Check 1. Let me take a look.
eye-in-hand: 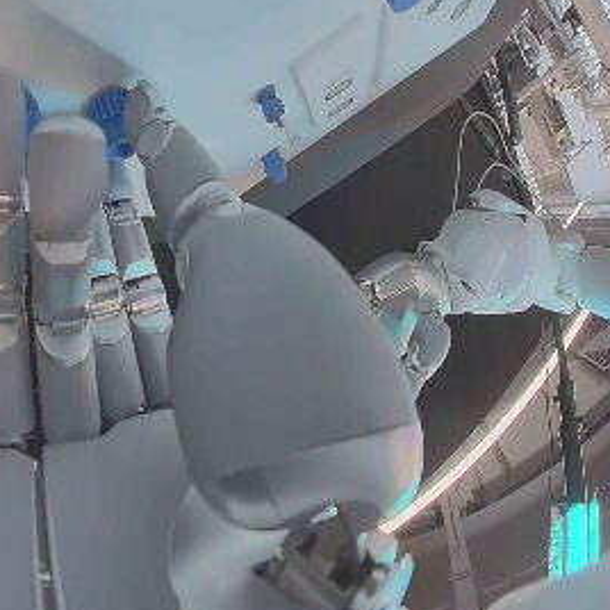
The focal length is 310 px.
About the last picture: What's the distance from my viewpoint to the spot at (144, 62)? 0.080 metres
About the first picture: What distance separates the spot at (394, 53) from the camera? 0.206 metres
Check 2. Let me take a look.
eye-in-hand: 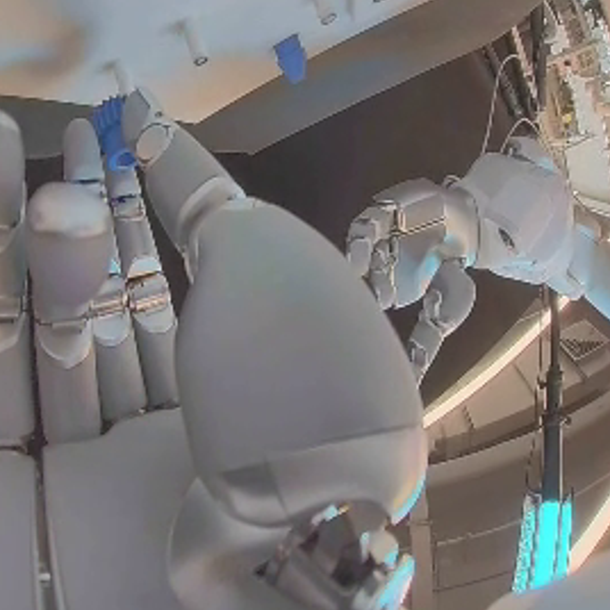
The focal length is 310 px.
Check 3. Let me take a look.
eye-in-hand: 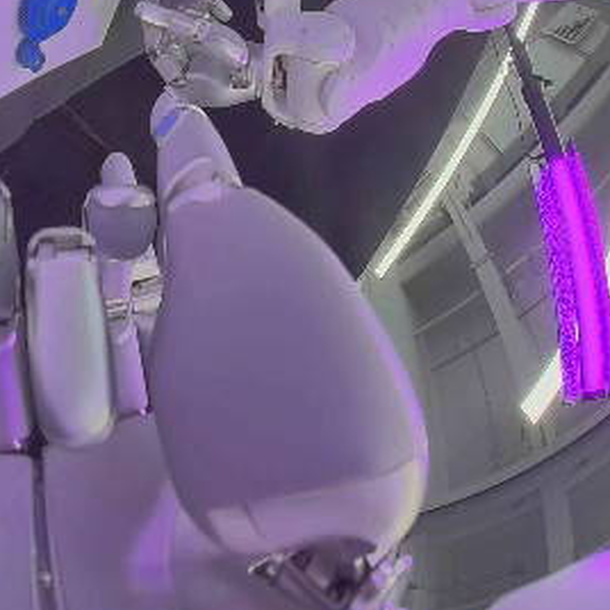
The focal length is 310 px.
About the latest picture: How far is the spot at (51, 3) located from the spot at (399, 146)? 1.315 metres
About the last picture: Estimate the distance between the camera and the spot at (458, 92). 1.242 metres
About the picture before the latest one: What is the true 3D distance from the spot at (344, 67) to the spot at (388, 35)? 0.066 metres
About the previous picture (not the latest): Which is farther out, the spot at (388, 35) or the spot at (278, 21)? the spot at (388, 35)
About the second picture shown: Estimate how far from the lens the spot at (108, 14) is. 0.078 metres
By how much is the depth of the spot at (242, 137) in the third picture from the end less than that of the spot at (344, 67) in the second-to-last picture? 0.107 metres
